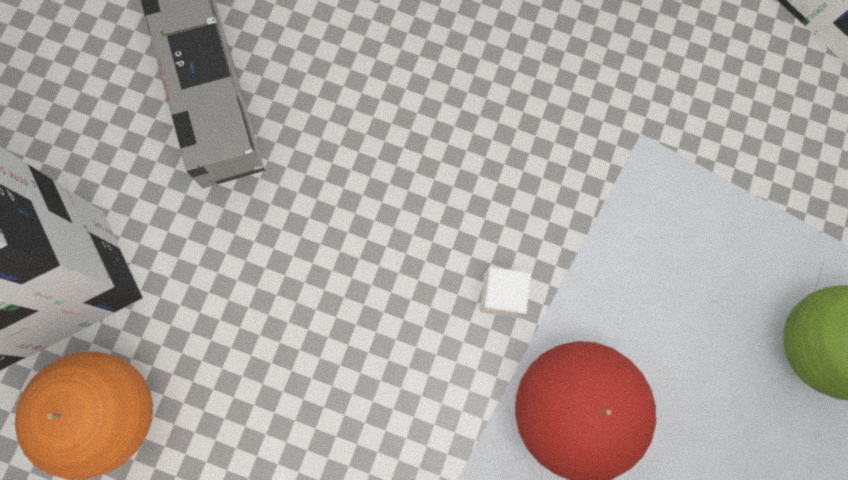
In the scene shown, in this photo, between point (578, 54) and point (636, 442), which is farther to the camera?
point (578, 54)

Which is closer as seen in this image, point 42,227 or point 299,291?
point 42,227

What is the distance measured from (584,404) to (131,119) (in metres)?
0.334

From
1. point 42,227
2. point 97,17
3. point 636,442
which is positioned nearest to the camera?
point 42,227

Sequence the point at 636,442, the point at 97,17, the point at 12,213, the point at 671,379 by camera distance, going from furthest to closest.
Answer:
the point at 97,17, the point at 671,379, the point at 636,442, the point at 12,213

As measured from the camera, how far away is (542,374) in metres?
0.371

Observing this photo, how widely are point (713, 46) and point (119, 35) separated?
1.342 feet

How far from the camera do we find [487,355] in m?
0.427

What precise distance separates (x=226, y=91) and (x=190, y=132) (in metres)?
0.033

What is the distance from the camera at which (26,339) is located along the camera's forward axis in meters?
0.385

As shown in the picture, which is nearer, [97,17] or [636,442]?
[636,442]

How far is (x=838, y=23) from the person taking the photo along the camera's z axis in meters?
0.464

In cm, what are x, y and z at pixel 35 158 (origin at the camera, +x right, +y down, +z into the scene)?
(-25.0, -5.3, 44.3)

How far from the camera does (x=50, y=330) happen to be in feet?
1.285

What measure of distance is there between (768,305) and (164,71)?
1.336ft

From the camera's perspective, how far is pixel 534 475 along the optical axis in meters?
0.412

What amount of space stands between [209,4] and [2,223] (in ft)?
0.687

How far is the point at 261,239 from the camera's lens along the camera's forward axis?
17.21 inches

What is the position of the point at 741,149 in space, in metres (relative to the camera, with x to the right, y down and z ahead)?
(0.215, -0.061, 0.465)

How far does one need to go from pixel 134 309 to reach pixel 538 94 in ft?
0.973

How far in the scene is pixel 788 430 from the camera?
0.424m

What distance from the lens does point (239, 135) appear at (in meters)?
0.413

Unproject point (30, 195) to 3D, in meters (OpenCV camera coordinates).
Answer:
(-0.188, -0.021, 0.328)
